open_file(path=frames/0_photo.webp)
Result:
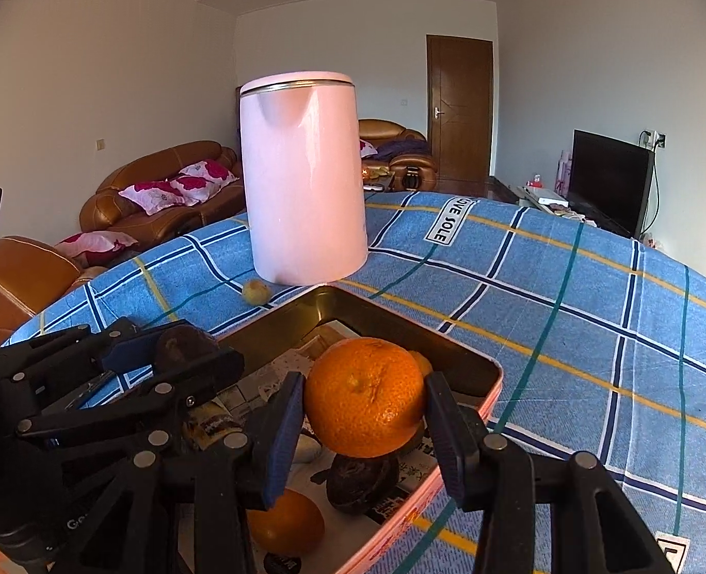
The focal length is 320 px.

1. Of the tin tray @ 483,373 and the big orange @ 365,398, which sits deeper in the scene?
The tin tray
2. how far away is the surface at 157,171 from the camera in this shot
Roughly 2.18 m
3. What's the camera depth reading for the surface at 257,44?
Roughly 3.26 m
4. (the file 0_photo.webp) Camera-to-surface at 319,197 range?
Roughly 0.30 m
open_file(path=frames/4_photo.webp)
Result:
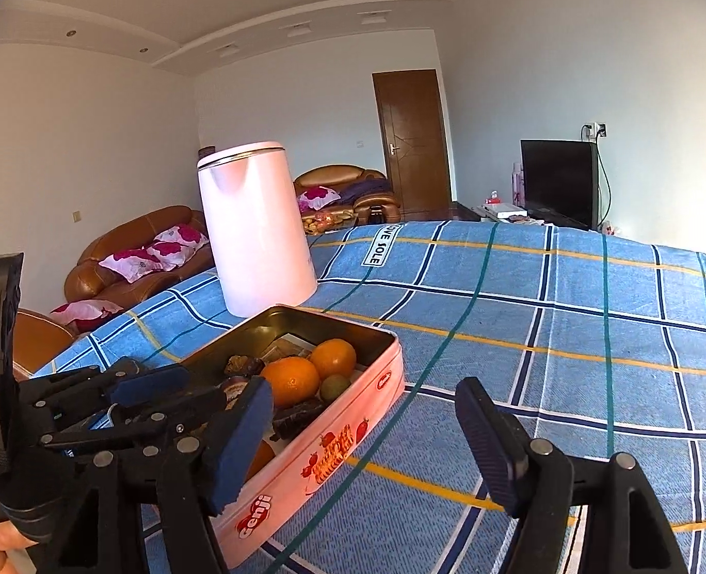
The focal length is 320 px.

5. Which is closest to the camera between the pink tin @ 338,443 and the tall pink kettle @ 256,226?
The pink tin
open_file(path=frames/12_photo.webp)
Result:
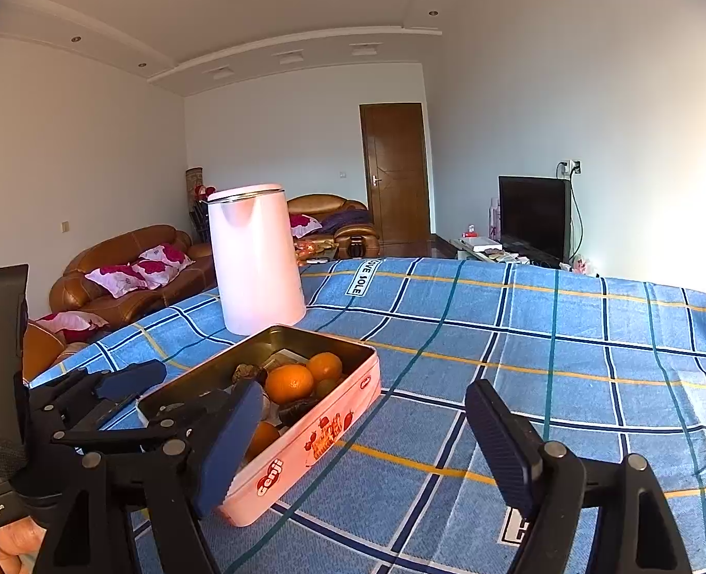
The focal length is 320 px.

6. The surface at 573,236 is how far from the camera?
Roughly 1.43 m
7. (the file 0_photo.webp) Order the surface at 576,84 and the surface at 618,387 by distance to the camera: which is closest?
The surface at 618,387
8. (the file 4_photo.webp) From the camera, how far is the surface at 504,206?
Roughly 2.10 m
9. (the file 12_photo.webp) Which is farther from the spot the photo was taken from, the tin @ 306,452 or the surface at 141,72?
The surface at 141,72
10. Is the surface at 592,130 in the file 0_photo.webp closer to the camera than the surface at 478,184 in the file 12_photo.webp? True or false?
True
